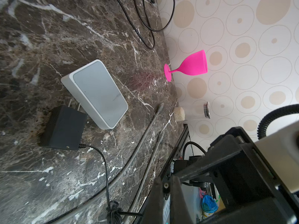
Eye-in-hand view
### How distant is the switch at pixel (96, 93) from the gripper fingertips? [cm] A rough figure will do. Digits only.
18

